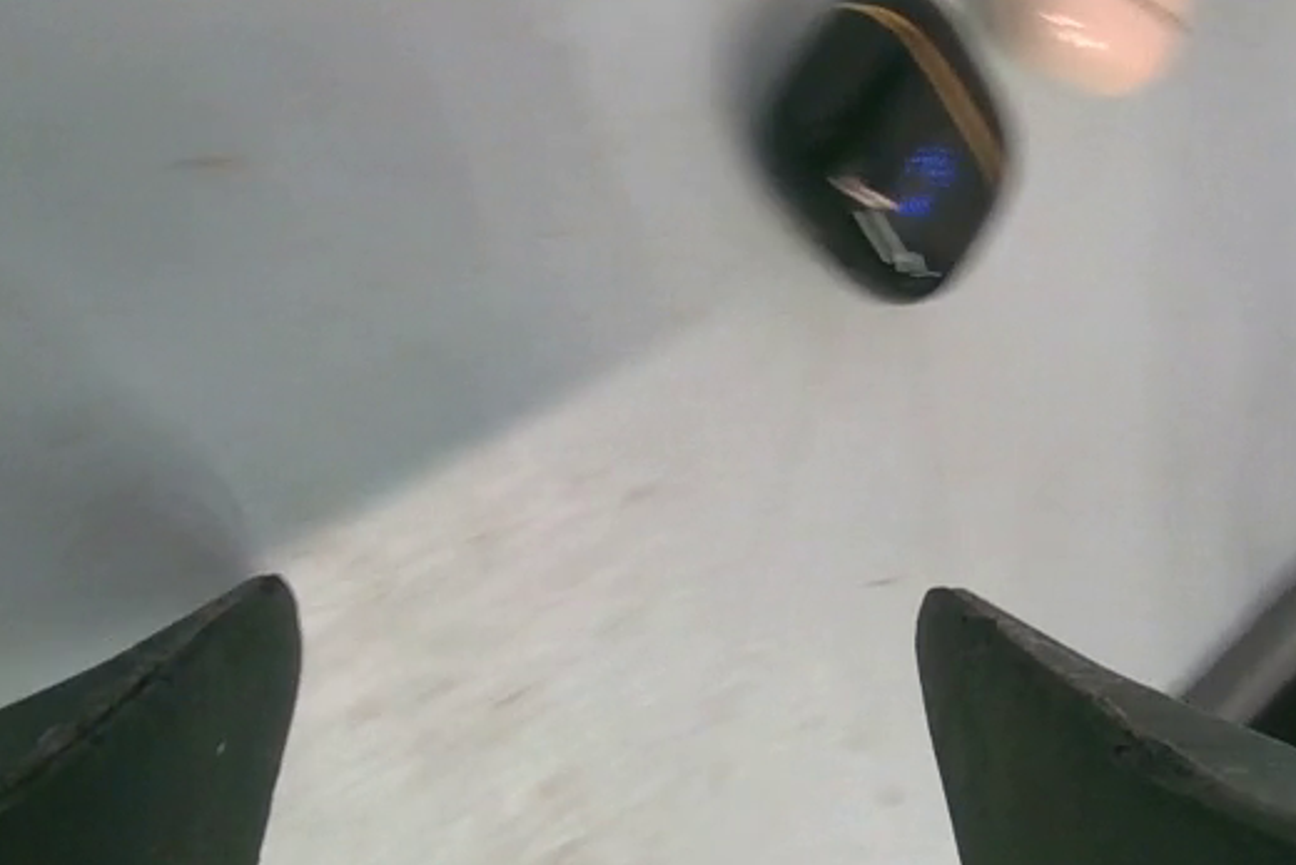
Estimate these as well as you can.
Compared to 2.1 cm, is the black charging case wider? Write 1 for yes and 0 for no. 1
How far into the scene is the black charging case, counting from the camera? 18.2 cm.
